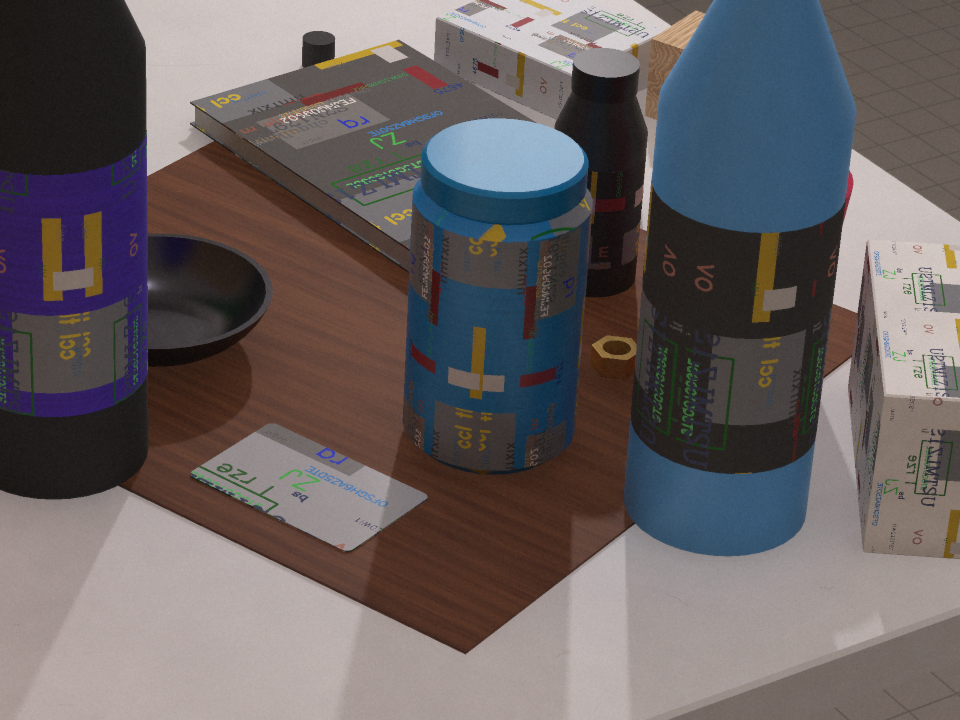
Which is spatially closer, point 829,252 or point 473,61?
point 829,252

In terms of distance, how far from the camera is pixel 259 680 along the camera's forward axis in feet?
3.918

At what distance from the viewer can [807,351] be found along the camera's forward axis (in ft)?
4.066

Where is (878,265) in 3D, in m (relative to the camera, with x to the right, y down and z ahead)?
(0.169, -0.040, 1.336)

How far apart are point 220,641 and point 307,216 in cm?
33.9

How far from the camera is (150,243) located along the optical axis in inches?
56.26

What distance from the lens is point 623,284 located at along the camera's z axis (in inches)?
57.23

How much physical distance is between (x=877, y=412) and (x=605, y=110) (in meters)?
0.219

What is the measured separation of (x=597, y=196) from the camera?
1423 millimetres

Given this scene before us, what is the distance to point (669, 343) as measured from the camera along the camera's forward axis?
4.064 feet

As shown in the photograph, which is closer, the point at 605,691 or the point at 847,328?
the point at 605,691

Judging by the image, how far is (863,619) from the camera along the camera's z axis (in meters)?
1.247

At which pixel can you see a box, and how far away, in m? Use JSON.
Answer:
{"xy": [534, 46], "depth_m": 1.611}

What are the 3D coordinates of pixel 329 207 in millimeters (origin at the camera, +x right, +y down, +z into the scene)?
(-72, -73, 1501)

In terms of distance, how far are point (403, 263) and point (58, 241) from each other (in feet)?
0.889

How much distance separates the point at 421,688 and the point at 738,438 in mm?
164

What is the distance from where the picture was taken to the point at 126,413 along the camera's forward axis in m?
1.286

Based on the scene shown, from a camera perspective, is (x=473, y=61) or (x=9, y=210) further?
(x=473, y=61)

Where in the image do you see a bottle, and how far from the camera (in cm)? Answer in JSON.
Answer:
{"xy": [612, 159], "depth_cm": 141.4}
